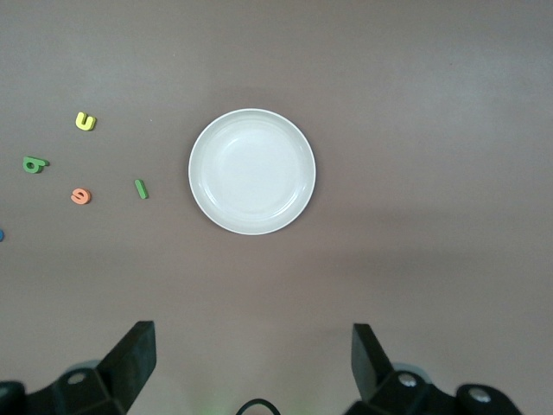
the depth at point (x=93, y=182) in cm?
53.8 centimetres.
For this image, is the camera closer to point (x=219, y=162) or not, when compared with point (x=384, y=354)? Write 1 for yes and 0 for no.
0
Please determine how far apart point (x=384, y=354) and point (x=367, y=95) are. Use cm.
About 48.2 centimetres apart.
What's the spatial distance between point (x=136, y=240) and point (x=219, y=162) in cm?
19.6 centimetres or so.
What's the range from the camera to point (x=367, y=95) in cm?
Looks like 53.0 centimetres.
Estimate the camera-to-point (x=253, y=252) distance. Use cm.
Approximately 57.8 centimetres.
